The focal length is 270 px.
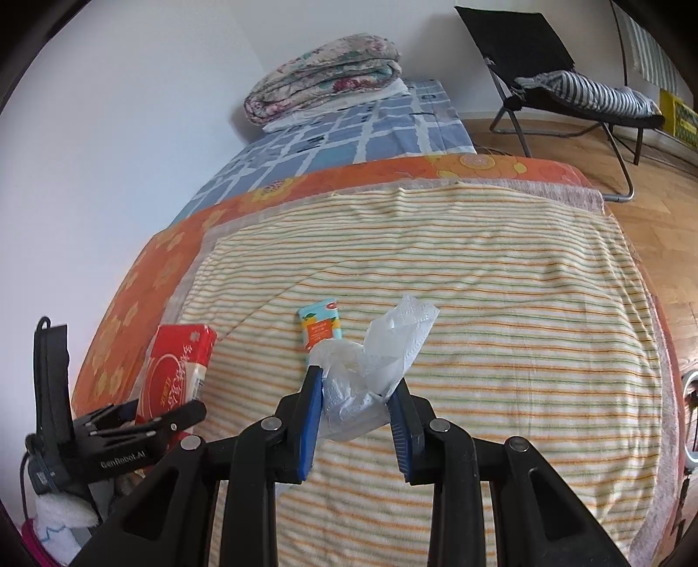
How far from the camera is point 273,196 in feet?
1.572

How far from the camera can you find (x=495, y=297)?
8.16 inches

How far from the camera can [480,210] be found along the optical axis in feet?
0.890

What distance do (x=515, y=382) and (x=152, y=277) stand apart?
68.7cm

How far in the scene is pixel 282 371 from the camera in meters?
0.229

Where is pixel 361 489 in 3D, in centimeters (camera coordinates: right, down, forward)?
(0.7, 12.9, 15.3)

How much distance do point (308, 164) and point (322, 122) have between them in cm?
46.0

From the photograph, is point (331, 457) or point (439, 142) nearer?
point (331, 457)

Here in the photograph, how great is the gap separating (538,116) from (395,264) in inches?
67.30

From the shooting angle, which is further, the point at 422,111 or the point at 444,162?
the point at 422,111

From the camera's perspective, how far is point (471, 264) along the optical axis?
0.768ft

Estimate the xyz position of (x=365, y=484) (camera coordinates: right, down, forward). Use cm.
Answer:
(1.0, 12.5, 15.5)

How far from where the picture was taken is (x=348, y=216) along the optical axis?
0.330 meters

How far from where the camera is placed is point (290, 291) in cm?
27.8

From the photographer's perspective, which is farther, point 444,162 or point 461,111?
point 461,111

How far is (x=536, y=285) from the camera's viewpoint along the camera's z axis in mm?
199

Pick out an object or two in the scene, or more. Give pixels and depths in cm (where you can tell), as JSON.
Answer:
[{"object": "folded flowered quilt", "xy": [323, 79], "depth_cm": 82.9}, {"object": "wooden floor", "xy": [655, 210]}, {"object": "black folding chair", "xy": [545, 66]}, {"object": "crumpled white tissue", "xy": [393, 336], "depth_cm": 10.5}]

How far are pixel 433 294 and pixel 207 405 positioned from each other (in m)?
0.245
